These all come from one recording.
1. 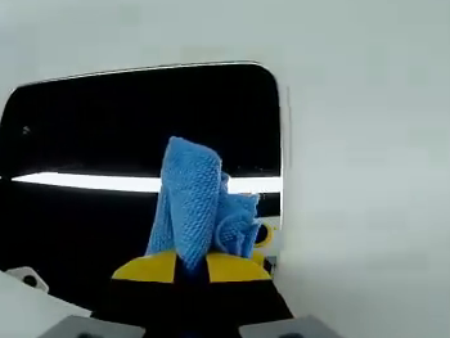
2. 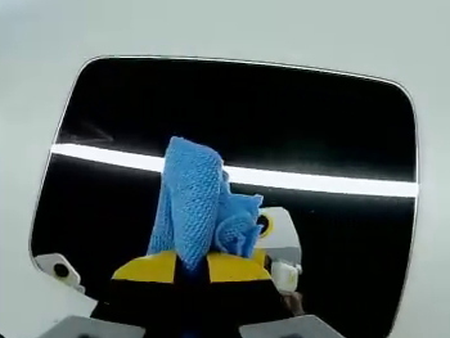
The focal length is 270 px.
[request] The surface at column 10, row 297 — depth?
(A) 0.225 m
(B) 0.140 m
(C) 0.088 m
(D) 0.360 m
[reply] B
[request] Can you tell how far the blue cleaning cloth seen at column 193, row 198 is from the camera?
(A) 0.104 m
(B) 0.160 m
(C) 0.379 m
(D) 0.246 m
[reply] A
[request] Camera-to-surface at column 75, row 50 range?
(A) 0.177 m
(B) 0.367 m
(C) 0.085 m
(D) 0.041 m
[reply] A
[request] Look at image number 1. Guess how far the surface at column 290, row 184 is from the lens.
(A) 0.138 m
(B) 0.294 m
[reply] A
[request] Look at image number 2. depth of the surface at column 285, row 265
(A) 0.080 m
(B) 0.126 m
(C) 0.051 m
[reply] B
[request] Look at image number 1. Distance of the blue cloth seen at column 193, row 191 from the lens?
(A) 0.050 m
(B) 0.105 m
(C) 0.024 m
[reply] B
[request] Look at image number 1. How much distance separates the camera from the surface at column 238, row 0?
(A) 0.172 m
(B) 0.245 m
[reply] A
